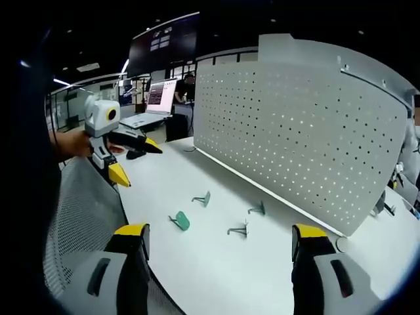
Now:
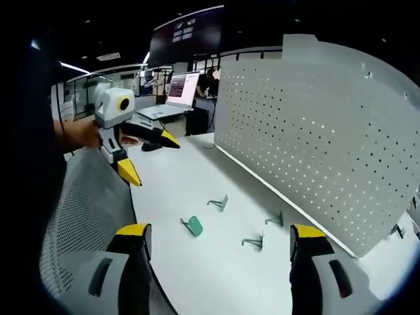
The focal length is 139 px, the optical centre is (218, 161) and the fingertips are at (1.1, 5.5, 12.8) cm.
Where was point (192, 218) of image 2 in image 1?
[179, 213]
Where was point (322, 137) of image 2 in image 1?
[301, 132]
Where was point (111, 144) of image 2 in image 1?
[101, 151]
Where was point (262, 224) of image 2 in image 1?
[245, 213]
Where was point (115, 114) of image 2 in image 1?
[104, 124]
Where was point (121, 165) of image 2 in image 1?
[111, 169]
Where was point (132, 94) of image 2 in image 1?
[118, 104]
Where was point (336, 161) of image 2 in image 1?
[316, 152]
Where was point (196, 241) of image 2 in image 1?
[184, 235]
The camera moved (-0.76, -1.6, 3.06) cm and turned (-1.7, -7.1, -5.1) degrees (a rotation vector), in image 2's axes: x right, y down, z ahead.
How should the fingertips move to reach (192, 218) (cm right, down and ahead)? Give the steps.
Same point in image 1: (179, 213)
Lens distortion: small
With the camera's turn undone = (179, 213) rotated by (1.7, 7.1, 5.1) degrees = (193, 204)
Shift in y = 204 − 218 = -14 px
Pixels from centre = 204 − 161 = 43 px
Depth = (focal length × move down − pixels from centre × move ahead) ÷ shift = (139 × (-1.6) − 43 × 3.06) ÷ (-14) = (-222.4 − 131.58) ÷ (-14) = -353.98 ÷ (-14) = 25.3 cm
Right of the camera ≈ -5.0 cm
Down from the camera ≈ 11.2 cm
From the fingertips = (right, down, depth) − fingertips = (-5.0, 11.2, 25.3) − (1.1, 5.5, 12.8) = (-6.1, 5.7, 12.5) cm
Is that point where the fingertips would close? no
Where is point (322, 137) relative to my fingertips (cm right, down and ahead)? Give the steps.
Same point in image 1: (301, 132)
Lens distortion: too large to triangulate
Estimated depth ≈ 23.9 cm
Right of the camera ≈ 22.8 cm
Down from the camera ≈ -5.2 cm
From the fingertips = (right, down, depth) − fingertips = (22.8, -5.2, 23.9) − (1.1, 5.5, 12.8) = (21.7, -10.7, 11.1) cm
Is that point where the fingertips would close? no
